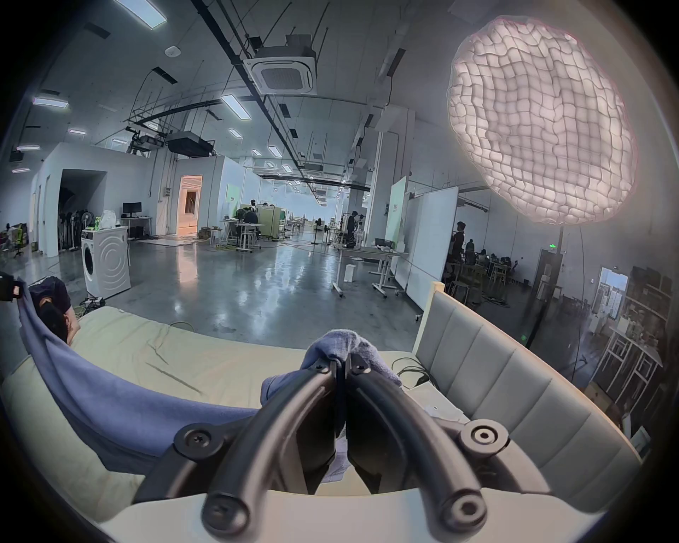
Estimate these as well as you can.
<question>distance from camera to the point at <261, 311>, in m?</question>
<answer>2.24 meters.</answer>
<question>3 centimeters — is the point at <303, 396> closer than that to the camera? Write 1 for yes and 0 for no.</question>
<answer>0</answer>
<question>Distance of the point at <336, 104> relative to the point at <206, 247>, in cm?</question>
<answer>580 centimeters.</answer>
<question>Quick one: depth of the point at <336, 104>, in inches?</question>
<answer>189 inches.</answer>
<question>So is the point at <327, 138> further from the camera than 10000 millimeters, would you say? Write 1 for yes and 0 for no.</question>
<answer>0</answer>
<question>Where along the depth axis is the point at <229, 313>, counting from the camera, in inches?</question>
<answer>80 inches.</answer>
